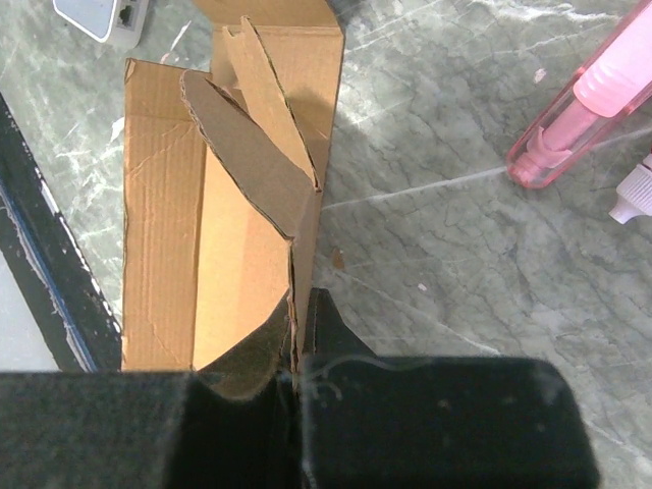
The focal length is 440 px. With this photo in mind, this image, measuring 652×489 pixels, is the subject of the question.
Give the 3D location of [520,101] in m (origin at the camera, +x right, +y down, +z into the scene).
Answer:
(0.082, -0.060, 0.185)

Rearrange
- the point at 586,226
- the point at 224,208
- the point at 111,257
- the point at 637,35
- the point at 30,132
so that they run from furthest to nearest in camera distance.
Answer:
the point at 30,132
the point at 111,257
the point at 224,208
the point at 586,226
the point at 637,35

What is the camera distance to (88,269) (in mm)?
379

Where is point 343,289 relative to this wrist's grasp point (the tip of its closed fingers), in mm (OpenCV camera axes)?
(15, 7, 98)

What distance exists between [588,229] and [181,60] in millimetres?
250

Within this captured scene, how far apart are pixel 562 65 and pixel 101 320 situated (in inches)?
14.98

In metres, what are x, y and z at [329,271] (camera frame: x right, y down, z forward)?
(0.002, 0.015, 0.250)

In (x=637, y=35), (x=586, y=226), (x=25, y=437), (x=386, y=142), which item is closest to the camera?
(x=25, y=437)

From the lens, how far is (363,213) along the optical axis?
0.233 m

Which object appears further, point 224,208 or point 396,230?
point 224,208

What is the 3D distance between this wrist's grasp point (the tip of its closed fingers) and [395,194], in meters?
0.093

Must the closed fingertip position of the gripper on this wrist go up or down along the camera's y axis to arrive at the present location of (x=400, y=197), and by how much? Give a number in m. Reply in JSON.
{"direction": "up", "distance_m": 0.042}

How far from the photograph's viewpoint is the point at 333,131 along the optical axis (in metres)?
0.233

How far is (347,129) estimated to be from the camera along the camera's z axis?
22.9 cm

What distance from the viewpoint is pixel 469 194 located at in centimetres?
20.3

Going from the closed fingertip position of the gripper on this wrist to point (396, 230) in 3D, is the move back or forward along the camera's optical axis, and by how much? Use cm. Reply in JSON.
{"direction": "forward", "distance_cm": 7.5}

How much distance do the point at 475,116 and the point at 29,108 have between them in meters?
0.384

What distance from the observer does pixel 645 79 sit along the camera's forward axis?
152mm

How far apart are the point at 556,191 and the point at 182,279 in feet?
0.750

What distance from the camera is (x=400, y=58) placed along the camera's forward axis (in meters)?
0.208

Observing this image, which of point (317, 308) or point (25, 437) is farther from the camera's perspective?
point (317, 308)

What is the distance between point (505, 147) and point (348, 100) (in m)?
0.081

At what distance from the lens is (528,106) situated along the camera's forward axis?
7.24 inches

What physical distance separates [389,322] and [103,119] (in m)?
0.263

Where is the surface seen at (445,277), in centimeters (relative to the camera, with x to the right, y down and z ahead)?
(5.8, 1.6, 21.5)

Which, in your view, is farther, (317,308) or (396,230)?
(396,230)

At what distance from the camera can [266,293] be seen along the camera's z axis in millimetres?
279
